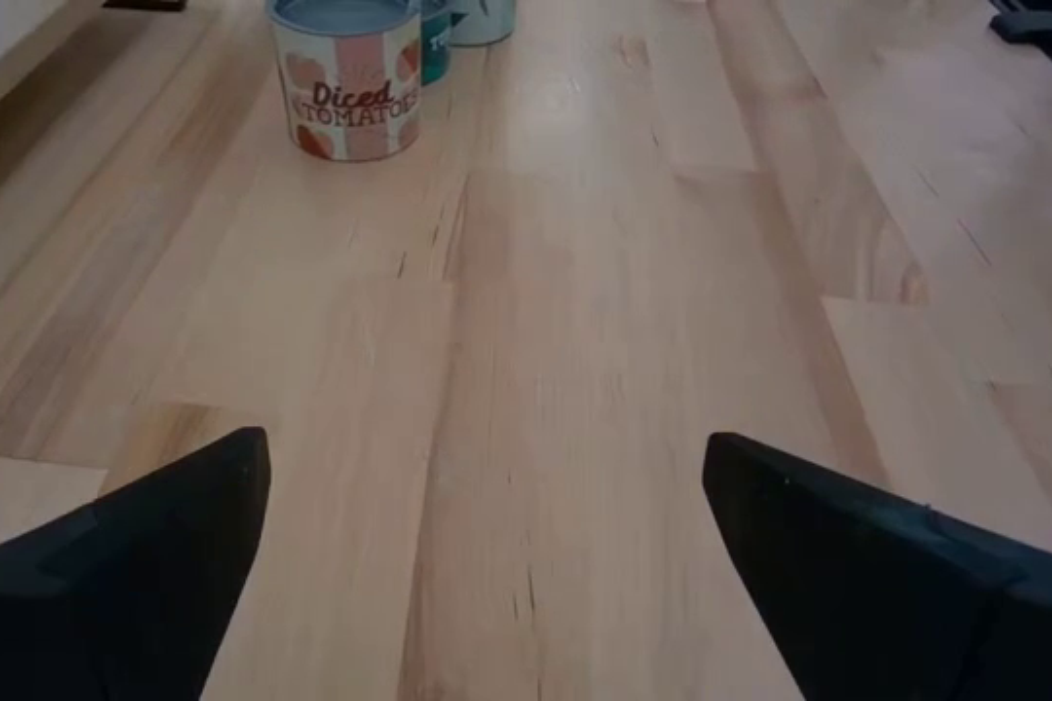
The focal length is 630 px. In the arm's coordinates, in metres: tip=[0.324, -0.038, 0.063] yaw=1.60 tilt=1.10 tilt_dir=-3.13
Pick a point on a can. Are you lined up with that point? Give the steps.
Can: pixel (347, 39)
Spot straight below the gripper: (472, 623)
Gap right in the image ≈ -0.049 m
Gap up in the image ≈ 0.199 m
Image right, in the arm's axes = (cos(yaw), sin(yaw)) = (cos(1.60), sin(1.60)) = (-0.029, 1.000)
Image up, in the arm's axes = (-sin(yaw), cos(yaw)) = (-1.000, -0.029)
Move = gap right * image right + gap up * image up = -0.049 * (-0.029, 1.000) + 0.199 * (-1.000, -0.029) = (-0.198, -0.055) m
Goal = tip + move = (0.324, -0.038) + (-0.198, -0.055) = (0.126, -0.093) m
Length of the move = sqrt((-0.198)^2 + (-0.055)^2) = 0.205 m
Lined up (within 0.02 m)? 0.205 >= 0.02, so no
